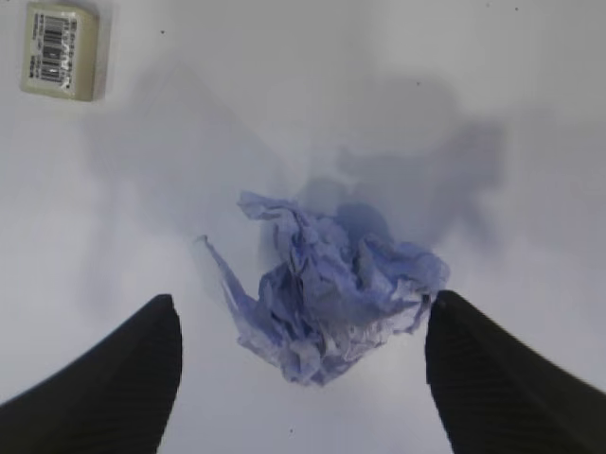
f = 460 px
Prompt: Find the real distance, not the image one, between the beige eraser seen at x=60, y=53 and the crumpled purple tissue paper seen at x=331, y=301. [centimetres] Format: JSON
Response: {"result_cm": 13}

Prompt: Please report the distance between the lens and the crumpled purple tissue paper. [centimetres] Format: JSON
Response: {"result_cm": 13}

